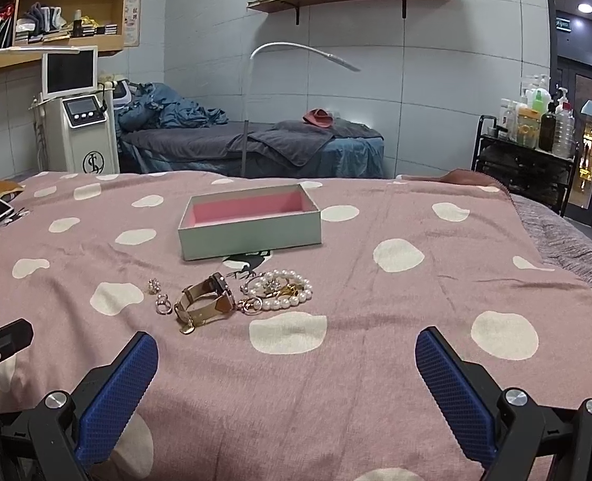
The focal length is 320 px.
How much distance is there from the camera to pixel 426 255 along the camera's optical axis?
393mm

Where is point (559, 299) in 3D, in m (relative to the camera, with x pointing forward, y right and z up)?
(0.266, 0.295, -0.066)

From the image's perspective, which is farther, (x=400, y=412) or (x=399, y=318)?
(x=399, y=318)

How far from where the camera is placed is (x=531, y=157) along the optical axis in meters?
0.77

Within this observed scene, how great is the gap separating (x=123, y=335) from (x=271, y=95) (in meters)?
1.98

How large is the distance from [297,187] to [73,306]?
0.41 metres

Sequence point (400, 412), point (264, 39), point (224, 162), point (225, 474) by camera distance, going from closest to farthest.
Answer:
point (225, 474) < point (400, 412) < point (224, 162) < point (264, 39)

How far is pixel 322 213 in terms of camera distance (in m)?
0.56

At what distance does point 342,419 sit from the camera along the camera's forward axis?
7.63 inches

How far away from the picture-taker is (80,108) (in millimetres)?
1290

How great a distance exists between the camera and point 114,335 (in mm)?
266

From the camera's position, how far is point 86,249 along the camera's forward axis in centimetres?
43.3

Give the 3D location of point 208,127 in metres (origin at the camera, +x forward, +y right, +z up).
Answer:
(1.914, -0.554, 0.720)

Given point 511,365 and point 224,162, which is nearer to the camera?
point 511,365

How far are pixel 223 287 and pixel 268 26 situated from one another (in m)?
2.06

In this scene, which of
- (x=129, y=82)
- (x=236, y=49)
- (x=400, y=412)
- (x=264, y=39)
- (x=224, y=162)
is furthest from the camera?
(x=129, y=82)

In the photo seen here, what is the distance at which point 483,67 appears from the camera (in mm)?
1122

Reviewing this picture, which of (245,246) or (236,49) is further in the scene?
(236,49)

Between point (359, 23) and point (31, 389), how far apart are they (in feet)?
6.14

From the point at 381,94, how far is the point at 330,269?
1.43m

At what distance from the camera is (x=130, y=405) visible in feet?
0.27

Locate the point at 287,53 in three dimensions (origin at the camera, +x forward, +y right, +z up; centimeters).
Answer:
(176.5, -4.4, 115.7)

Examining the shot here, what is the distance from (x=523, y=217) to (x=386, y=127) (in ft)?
3.86
